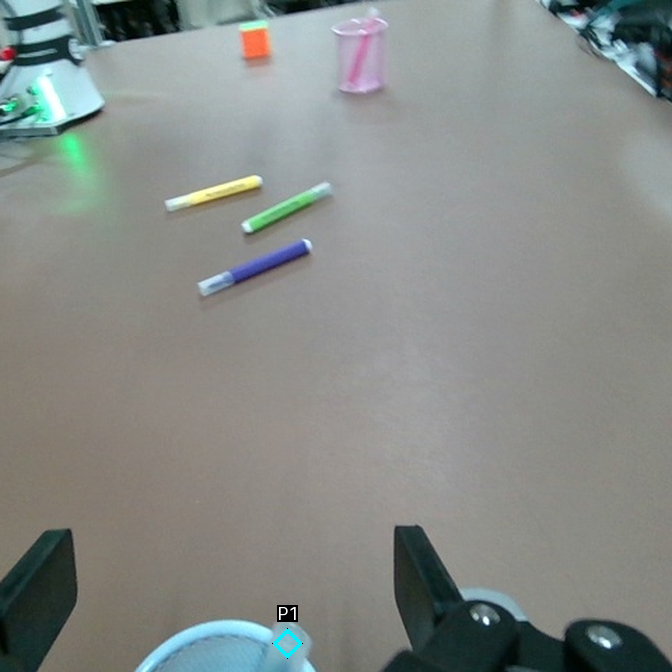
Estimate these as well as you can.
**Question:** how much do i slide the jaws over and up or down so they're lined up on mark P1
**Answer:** 18 millimetres to the right and 68 millimetres down

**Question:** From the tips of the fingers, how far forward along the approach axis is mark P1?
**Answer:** ~44 millimetres

